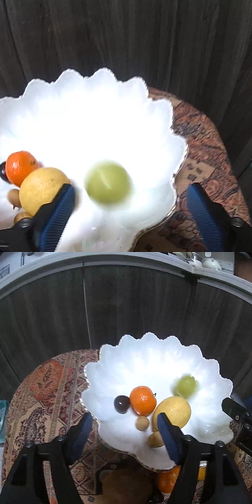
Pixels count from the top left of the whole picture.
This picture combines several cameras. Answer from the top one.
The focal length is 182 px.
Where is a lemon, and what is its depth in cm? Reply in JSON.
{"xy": [43, 188], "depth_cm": 15.2}
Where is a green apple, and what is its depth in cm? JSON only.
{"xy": [107, 184], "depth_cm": 18.1}
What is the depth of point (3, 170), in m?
0.193
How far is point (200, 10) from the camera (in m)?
0.317
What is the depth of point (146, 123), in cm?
22.8
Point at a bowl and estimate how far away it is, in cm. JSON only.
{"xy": [81, 116], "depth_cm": 27.8}
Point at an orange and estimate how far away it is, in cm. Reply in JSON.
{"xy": [22, 166], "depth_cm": 18.2}
